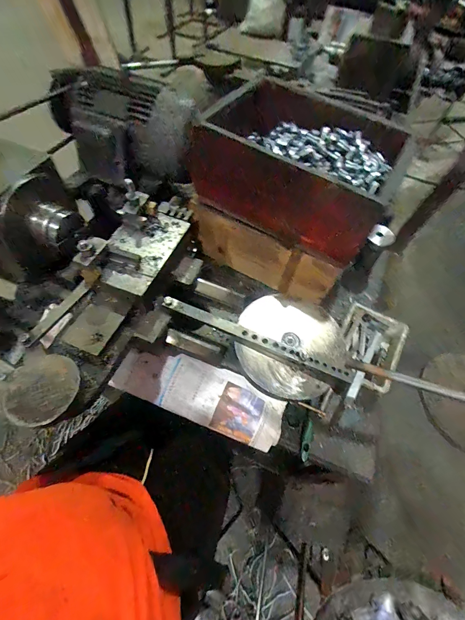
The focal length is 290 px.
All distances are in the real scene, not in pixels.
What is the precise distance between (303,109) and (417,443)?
1522mm

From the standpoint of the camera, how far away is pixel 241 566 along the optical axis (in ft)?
3.27

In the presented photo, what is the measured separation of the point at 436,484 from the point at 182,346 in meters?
1.41

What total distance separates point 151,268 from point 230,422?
310mm

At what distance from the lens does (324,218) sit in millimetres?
529

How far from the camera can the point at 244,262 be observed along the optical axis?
713mm

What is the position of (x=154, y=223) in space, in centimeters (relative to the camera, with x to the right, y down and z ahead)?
(-14.5, -15.9, 53.6)

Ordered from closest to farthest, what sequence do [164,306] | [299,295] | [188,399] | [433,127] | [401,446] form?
1. [164,306]
2. [188,399]
3. [299,295]
4. [433,127]
5. [401,446]

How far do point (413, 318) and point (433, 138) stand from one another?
834 mm

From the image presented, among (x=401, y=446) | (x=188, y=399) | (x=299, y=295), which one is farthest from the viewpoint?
(x=401, y=446)

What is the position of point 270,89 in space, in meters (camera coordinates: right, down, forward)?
(0.137, -0.799, 1.049)

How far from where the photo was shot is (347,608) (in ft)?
1.52

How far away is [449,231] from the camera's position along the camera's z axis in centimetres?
139.6

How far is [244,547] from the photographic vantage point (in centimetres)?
102.4

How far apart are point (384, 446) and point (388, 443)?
24 millimetres

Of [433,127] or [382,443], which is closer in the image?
[433,127]

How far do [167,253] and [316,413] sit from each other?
413 millimetres

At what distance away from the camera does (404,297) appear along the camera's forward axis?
1.48 m

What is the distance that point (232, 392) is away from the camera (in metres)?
0.55

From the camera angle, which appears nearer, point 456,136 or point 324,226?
point 324,226

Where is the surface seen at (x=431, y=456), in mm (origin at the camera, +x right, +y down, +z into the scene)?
(886, 653, 1287)

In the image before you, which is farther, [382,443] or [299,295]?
[382,443]

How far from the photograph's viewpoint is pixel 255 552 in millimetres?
1015
